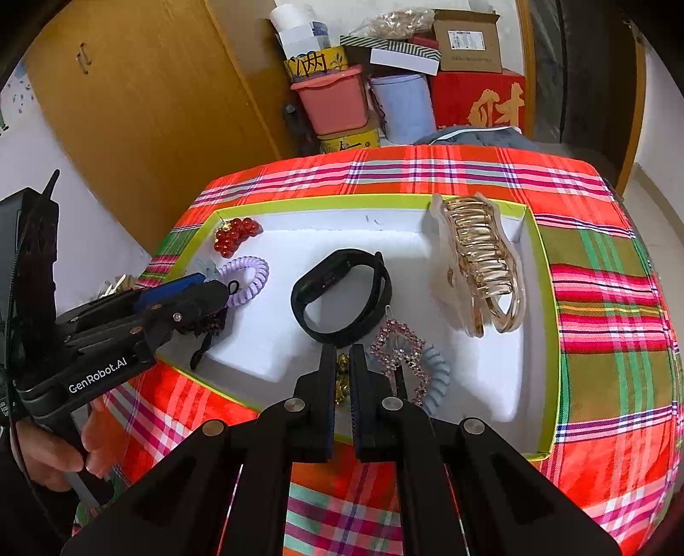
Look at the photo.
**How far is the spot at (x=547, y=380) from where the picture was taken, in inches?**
Its depth is about 3.5 inches.

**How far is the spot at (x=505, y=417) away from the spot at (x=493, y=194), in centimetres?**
18.4 centimetres

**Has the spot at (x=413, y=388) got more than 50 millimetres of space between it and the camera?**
Yes

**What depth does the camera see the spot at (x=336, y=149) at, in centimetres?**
I'd estimate 78.4 centimetres.

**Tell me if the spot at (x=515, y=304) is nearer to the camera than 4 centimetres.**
No

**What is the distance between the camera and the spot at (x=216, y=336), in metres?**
Somewhere near 0.183 metres.

